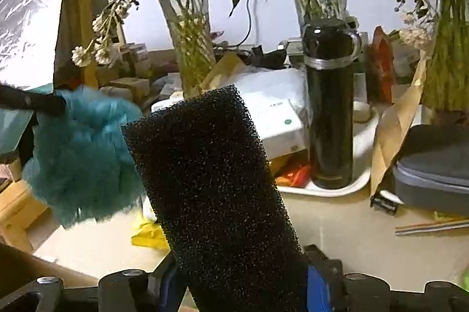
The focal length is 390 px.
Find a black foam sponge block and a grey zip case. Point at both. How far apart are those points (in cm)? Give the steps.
Black foam sponge block: pixel (199, 160), depth ≈ 11.1 cm
Grey zip case: pixel (449, 170), depth ≈ 42.6 cm
Offset across the image ≈ 26.1 cm
Depth offset = 42.6 - 11.1 = 31.5 cm
Distance = sqrt(offset across the image^2 + depth offset^2) = sqrt(26.1^2 + 31.5^2) = 40.9 cm
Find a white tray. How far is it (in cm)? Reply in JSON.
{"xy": [363, 131], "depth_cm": 68.6}
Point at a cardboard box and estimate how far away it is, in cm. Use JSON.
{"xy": [2, 267], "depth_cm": 30.1}
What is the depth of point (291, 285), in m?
0.11
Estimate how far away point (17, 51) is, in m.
0.75
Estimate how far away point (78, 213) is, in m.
0.31
